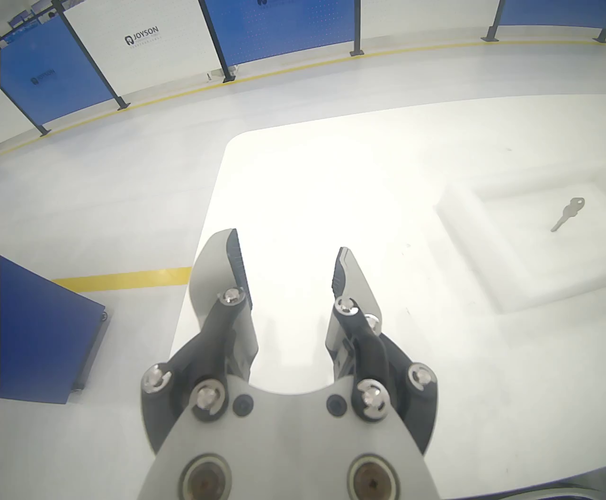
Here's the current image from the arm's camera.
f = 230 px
1. Along the viewing direction, how far away is the spot at (166, 157)?
(A) 6.2 feet
(B) 22.3 feet
(C) 9.5 feet
(D) 14.5 feet
A
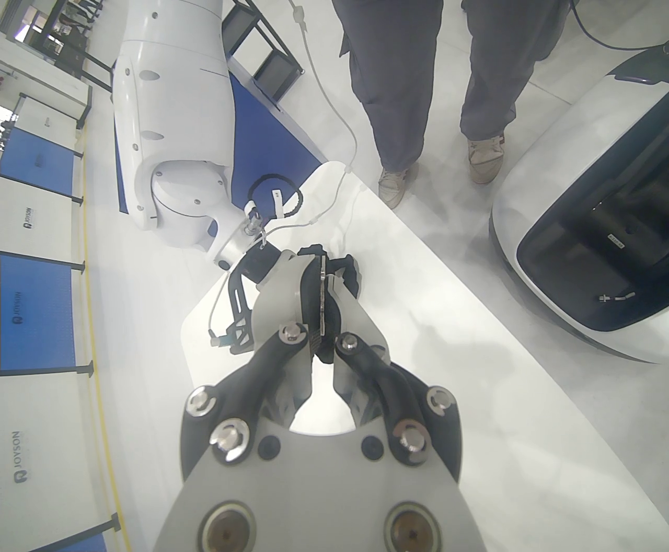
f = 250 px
2. Along the viewing direction, how far away is the spot at (283, 143)?
(A) 2.1 feet
(B) 3.9 feet
A
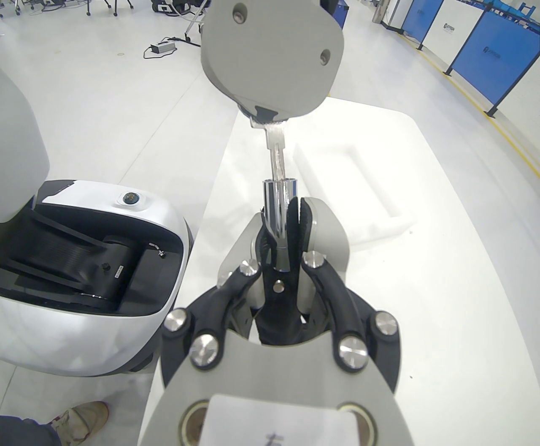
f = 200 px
3. Along the viewing direction, how far away is the chrome lock cylinder @ (276, 211)?
(A) 0.3 feet
(B) 0.5 feet
A
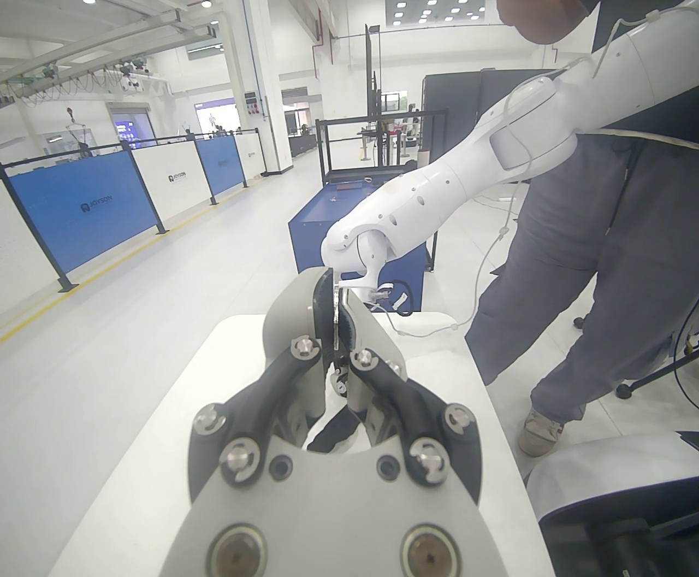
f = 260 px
4. Along the viewing direction, how far away is the key @ (335, 311)?
(A) 2.5 feet
(B) 1.4 feet
(C) 0.4 feet
(D) 0.7 feet
C
